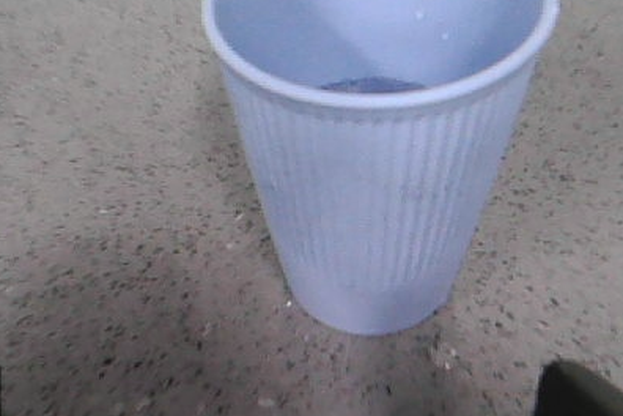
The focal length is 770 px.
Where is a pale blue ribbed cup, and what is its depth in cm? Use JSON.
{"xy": [422, 0], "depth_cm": 20.2}
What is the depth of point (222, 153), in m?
0.305
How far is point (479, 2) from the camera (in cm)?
19.5
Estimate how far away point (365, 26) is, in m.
0.211
